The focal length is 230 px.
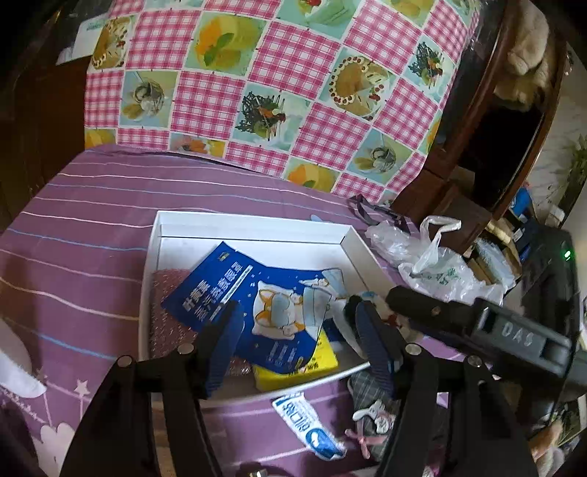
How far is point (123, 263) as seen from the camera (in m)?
0.19

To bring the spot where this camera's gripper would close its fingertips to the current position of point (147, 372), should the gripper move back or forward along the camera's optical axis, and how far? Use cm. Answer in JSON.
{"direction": "back", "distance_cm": 7.0}

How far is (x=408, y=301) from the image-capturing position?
0.434 ft

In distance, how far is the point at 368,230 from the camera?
1.214 ft

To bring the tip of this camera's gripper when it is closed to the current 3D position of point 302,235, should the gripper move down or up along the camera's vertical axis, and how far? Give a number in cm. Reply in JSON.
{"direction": "up", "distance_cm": 5.0}

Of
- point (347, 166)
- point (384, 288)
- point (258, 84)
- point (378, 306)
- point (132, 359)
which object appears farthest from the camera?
point (347, 166)

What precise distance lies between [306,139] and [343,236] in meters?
0.21

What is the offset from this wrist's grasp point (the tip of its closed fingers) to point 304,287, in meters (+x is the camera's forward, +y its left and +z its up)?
(0.095, -0.006, -0.007)

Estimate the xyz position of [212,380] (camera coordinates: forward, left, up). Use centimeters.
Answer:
(6.9, 3.2, -5.0)

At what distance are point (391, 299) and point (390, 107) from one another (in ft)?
1.27

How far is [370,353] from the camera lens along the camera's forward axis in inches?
3.53

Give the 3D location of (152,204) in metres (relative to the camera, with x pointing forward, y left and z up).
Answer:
(0.272, 0.211, 0.060)

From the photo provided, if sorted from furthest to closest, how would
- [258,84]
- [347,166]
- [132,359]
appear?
[347,166], [258,84], [132,359]

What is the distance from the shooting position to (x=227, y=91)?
31.0 cm

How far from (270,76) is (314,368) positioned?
415 millimetres

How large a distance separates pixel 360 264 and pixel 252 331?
0.20 meters

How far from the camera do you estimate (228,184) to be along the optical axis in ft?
1.23

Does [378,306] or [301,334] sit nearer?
[301,334]

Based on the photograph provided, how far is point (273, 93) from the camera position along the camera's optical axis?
0.32 metres

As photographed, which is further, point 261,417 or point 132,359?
point 261,417

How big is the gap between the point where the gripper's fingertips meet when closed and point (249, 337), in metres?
0.06

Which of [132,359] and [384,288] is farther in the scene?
[384,288]

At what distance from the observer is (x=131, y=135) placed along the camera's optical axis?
318 mm

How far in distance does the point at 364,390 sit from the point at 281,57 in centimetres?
46.2

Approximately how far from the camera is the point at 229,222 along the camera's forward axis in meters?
0.26

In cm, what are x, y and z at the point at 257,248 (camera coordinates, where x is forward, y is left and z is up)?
(28.2, 5.2, -0.3)

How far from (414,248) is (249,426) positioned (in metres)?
0.33
